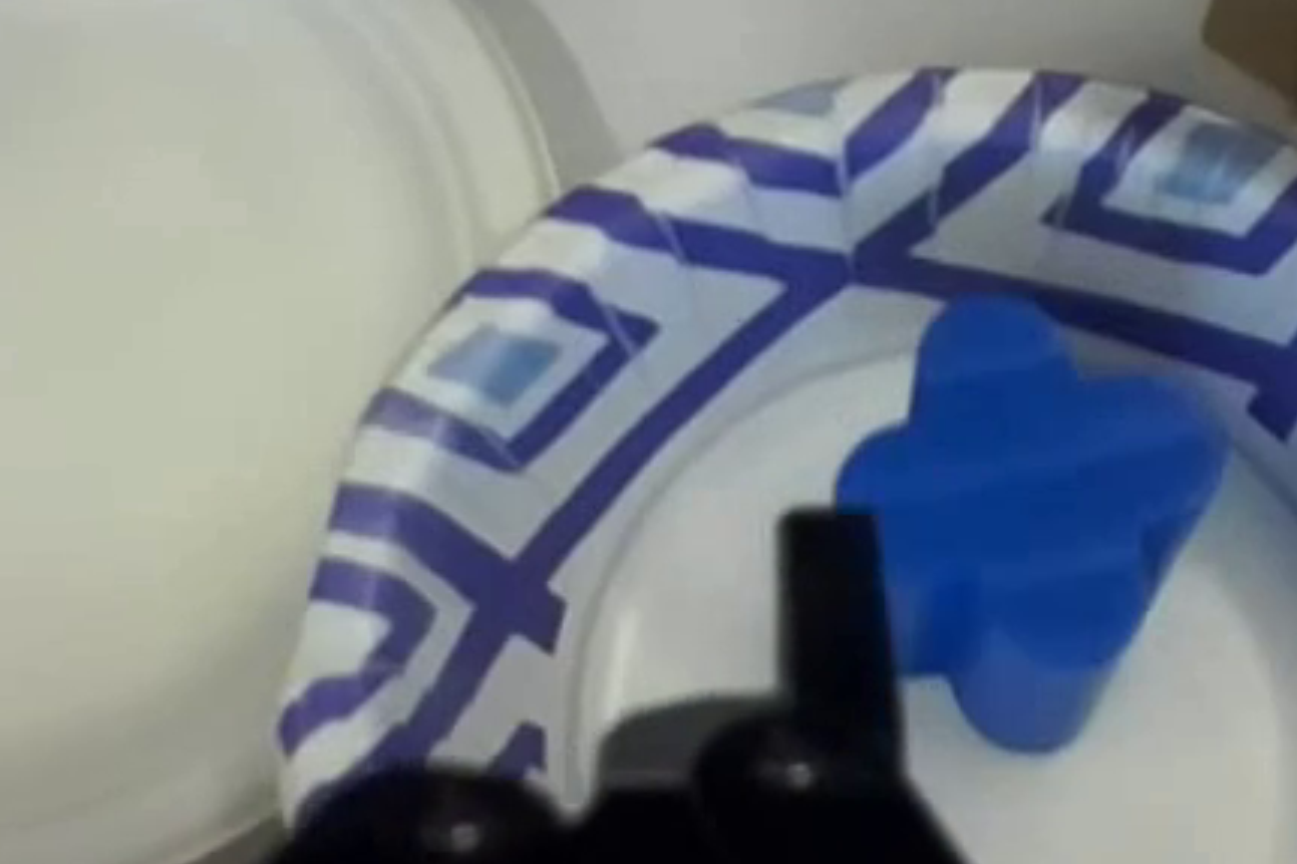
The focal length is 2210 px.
Operator: Can you tell whether the flowery blue block is broader than 0.079 m? Answer yes or no.
Robot: No.
Operator: How far is the flowery blue block from where the picture was taken? Use a full sentence.
Robot: The picture puts the flowery blue block at a depth of 0.231 m.
